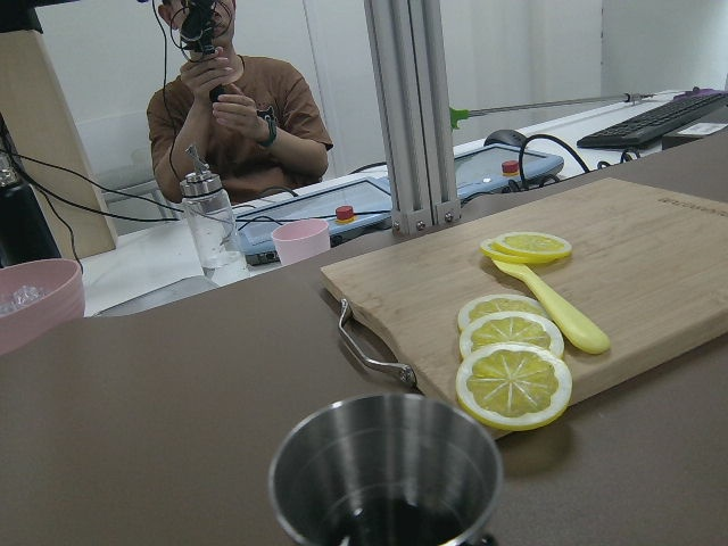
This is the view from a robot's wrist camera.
> Could you check which is nearer to the camera, the point at (294,499) or the point at (55,211)? Answer in a sentence.
Between the point at (294,499) and the point at (55,211), the one closer to the camera is the point at (294,499).
> Which is closer to the camera if you compare the point at (54,108) and the point at (395,184)? Answer in a sentence.
Of the point at (54,108) and the point at (395,184), the camera is closer to the point at (395,184).
> which of the point at (159,520) and the point at (328,519) does the camera see from farther away
Answer in a sentence.
As for the point at (159,520) and the point at (328,519), the farther away is the point at (159,520).
> What depth does the camera see the point at (544,487) at? Answer in a sentence.
The range from the camera to the point at (544,487) is 0.238 m.
